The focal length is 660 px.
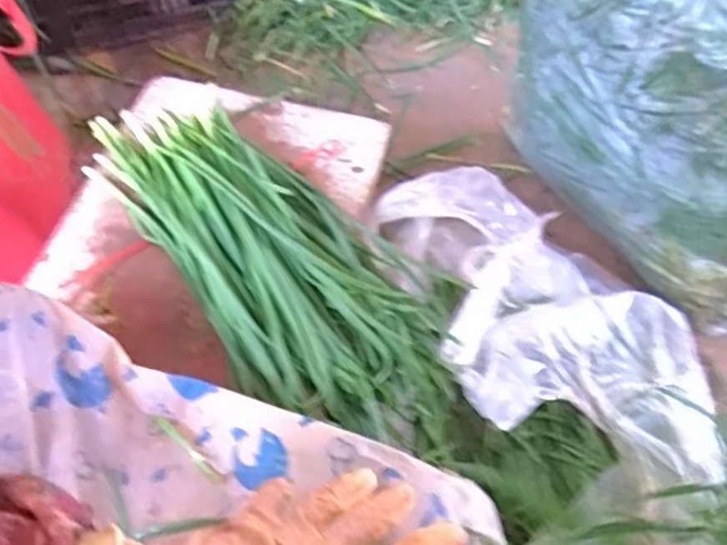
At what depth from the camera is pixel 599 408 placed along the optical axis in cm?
69.0

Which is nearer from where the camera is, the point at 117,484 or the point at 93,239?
the point at 117,484

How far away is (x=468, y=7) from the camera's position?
4.152 ft

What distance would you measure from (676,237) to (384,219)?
38.8cm

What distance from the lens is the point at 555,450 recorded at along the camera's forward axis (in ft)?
2.574

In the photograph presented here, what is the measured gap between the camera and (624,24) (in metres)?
0.747

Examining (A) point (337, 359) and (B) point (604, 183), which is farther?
(B) point (604, 183)

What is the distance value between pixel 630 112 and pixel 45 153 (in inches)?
30.86

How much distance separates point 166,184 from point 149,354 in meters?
0.171

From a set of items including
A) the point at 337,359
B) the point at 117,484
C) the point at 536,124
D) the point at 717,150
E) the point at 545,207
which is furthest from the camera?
the point at 545,207

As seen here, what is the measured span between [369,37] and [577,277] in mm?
644

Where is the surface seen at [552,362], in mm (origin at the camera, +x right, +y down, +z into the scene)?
(198, 94, 690)

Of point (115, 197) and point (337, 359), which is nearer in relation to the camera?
point (337, 359)

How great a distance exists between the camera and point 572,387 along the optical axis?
0.690 m

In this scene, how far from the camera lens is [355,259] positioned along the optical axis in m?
0.670

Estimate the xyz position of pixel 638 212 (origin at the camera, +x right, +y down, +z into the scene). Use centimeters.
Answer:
(36.4, -7.9, 86.9)

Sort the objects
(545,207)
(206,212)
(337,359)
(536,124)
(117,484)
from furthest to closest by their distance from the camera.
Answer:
(545,207), (536,124), (206,212), (337,359), (117,484)

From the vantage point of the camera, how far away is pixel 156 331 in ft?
2.137

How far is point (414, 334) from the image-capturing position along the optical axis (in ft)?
2.095

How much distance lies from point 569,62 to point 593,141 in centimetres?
10.7

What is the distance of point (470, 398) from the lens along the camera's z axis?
0.625 metres

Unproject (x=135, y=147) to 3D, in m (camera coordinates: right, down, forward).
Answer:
(-0.239, -0.131, 0.687)

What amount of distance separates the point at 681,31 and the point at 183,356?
619mm
